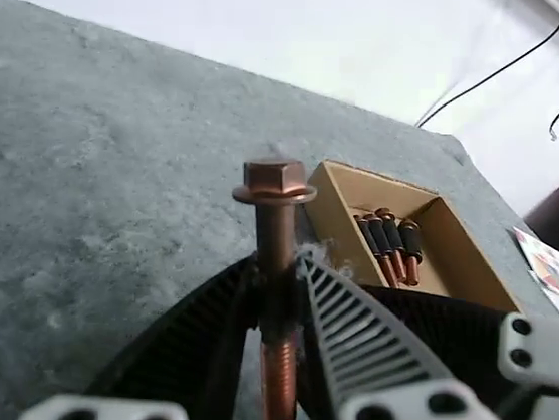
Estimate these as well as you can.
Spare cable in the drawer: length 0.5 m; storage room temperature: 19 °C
Seen from the camera, which is farther off, the point at (x=64, y=217) or the point at (x=123, y=106)?
The point at (x=123, y=106)
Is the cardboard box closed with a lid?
No, it's open.
In this image, which is closer: the bolt at (x=276, y=230) or the point at (x=483, y=233)?
The bolt at (x=276, y=230)
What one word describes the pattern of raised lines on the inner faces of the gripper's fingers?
Ribbed
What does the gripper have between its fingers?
It is holding a copper-coloured bolt with a hexagonal head.
How far is the point at (x=491, y=297) from where the picture was taken? (Unit: cm) Round it. Write numbers in words.
Thirty-eight centimetres
Along the viewing direction, how far away is the point at (x=100, y=259)? (Unit: cm) Round it. Write numbers in words.
Twenty-five centimetres
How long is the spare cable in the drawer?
0.5 m
